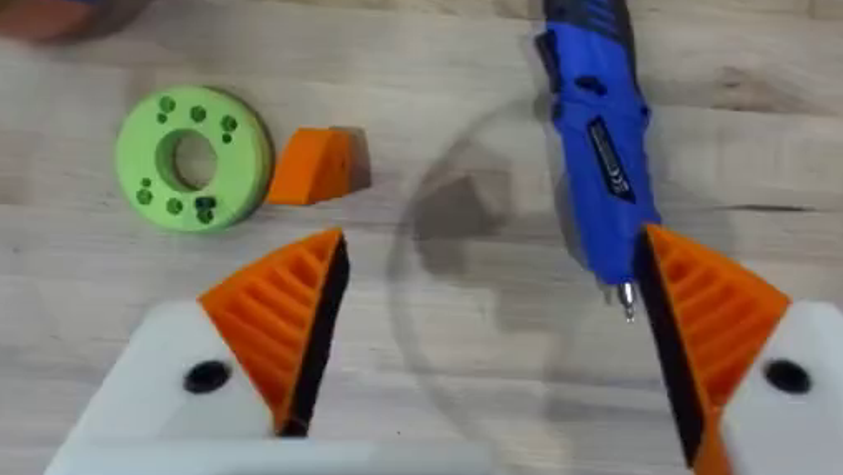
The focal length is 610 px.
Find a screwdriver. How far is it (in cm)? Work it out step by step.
Location: (596, 115)
Opposite edges: (554, 127), (650, 112)
Span in the image = √((650 - 554)² + (127 - 112)²) = 97 px
Real span ≈ 5.5 cm
Distance from the camera = focal length × real span / span in the image = 610 × 5.5 / 97 = 34.6 cm
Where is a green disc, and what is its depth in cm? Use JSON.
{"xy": [193, 158], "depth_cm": 38.1}
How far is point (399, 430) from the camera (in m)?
0.397
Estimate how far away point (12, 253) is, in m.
0.392
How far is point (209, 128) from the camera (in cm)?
35.9
